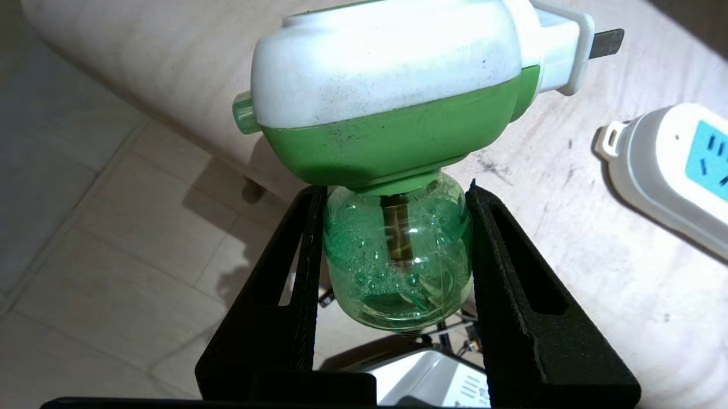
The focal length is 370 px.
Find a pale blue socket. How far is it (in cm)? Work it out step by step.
Location: (706, 169)
Edges: (706, 122), (706, 188)
Span in pixels = 188 - 122 = 66 px
Real span: about 3.4 cm
Depth = focal length * real span / span in pixels = 370 * 3.4 / 66 = 19.1 cm
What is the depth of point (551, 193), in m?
0.200
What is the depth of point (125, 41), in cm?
17.3
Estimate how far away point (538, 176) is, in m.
0.200
